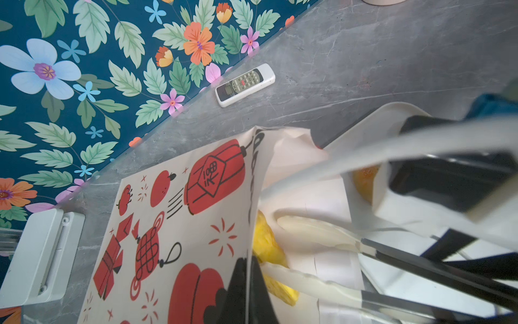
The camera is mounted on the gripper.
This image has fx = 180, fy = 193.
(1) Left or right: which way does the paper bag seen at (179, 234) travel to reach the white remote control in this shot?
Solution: right
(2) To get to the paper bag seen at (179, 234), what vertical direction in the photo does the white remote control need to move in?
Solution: down
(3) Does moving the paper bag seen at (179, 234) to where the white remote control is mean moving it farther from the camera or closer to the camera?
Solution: farther
